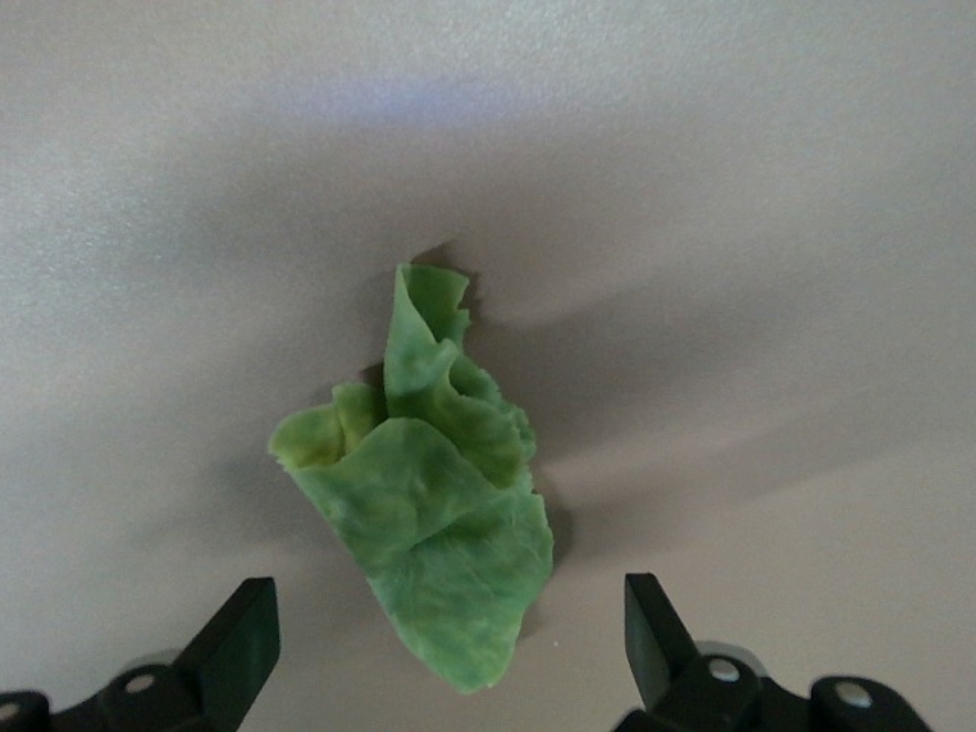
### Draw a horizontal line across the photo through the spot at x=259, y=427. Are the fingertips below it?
yes

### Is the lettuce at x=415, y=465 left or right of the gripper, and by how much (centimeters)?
0.8 to the left

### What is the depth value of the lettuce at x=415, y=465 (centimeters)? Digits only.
14.8

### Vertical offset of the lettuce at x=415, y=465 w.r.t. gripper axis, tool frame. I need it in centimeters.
3.7 up

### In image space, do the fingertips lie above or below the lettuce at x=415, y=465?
below

